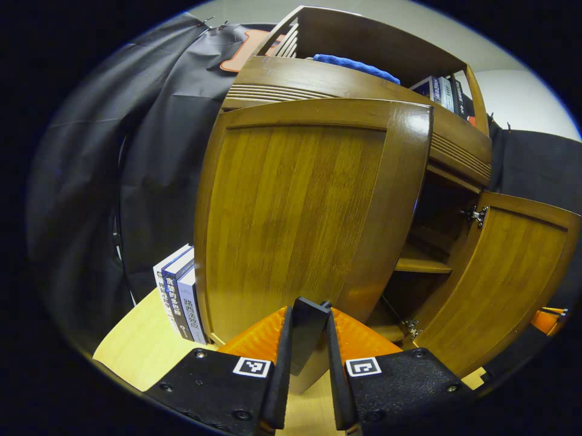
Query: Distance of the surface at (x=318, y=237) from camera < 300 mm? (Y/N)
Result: Y
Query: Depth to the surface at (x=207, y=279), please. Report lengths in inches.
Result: 11.6
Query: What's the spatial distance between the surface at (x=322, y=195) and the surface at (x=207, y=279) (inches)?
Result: 10.2
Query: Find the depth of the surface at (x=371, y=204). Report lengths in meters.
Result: 0.130
